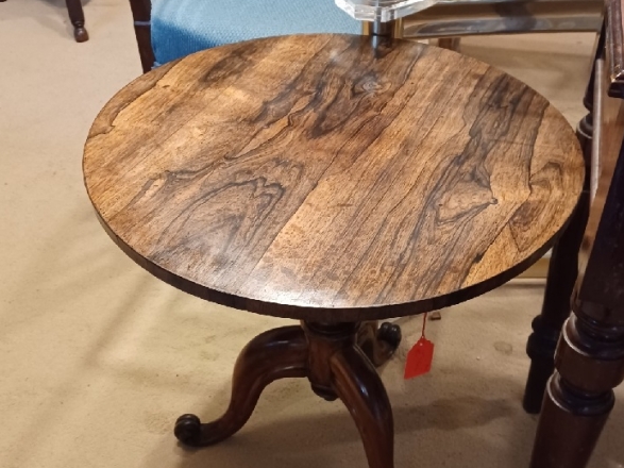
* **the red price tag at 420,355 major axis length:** 0.08 m.
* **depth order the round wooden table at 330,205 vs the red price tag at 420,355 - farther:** The red price tag.
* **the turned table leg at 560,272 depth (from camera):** 1.49 m.
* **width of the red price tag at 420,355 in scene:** 0.03 m.
